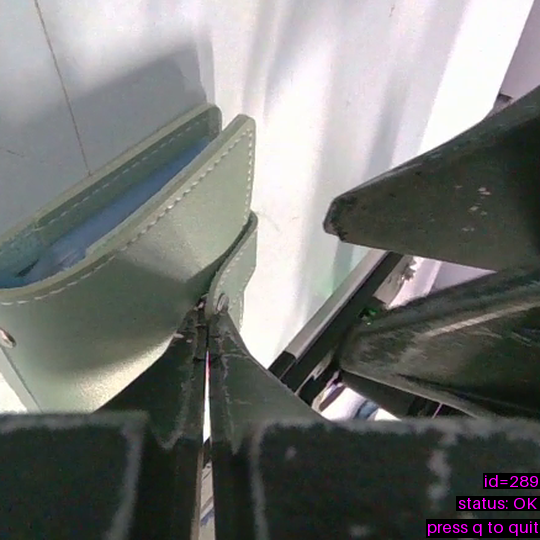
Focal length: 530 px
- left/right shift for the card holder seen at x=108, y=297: left: 1 inch
